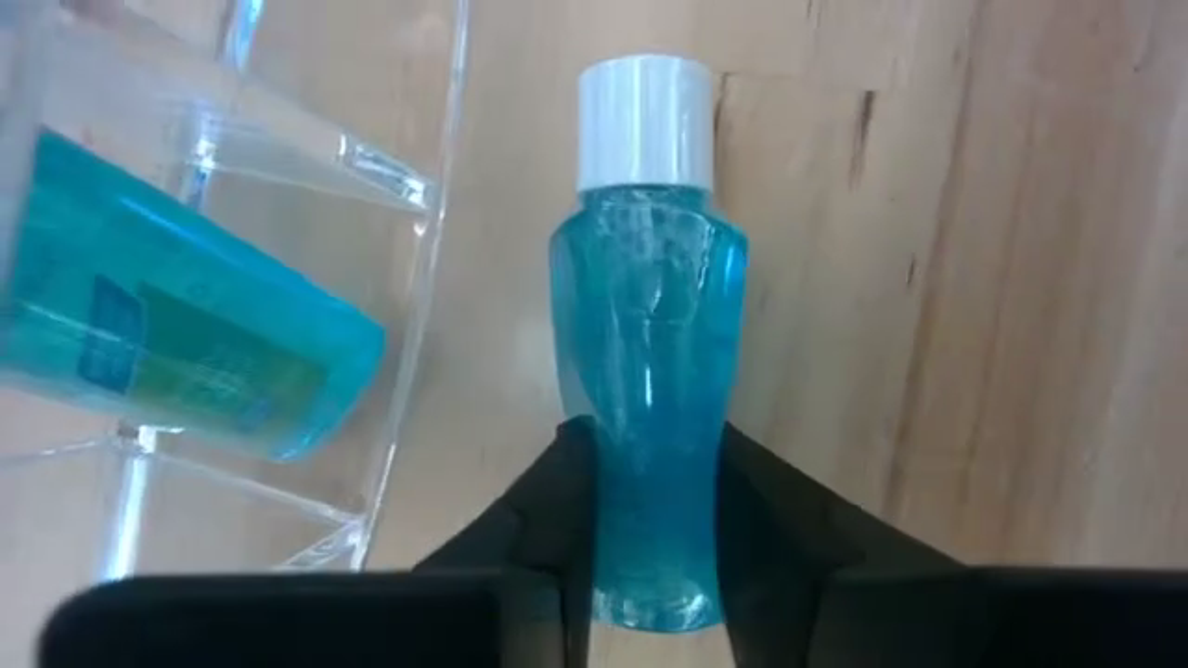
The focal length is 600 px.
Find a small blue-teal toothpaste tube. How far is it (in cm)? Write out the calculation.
Location: (648, 334)
Edges: (648, 54), (648, 629)
Size in the image = 629 - 54 = 575 px
Actual size ≈ 9.0 cm
Distance = focal length × actual size / size in the image = 600 × 9.0 / 575 = 9.4 cm
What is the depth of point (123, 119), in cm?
13.1
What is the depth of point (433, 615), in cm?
3.5
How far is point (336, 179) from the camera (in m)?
0.124
